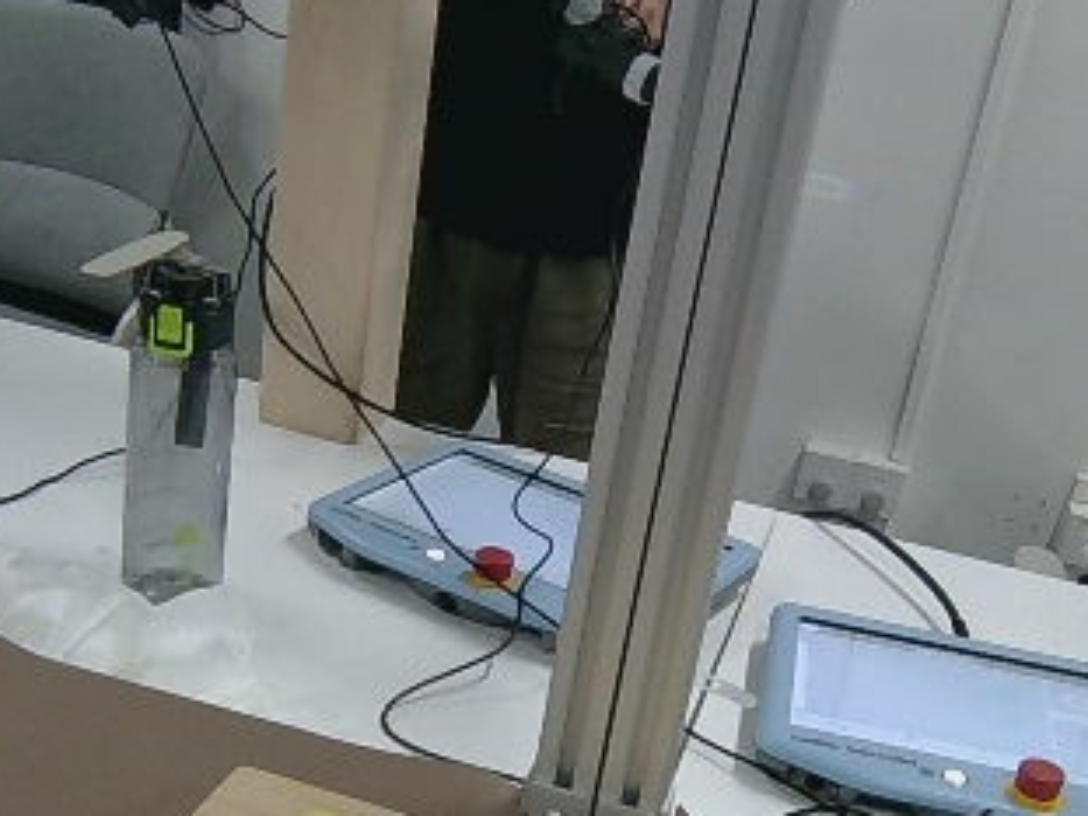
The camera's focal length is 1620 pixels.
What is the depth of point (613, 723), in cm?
72.7
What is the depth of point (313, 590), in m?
1.167
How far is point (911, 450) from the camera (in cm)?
265.2
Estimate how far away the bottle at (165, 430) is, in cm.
105.9
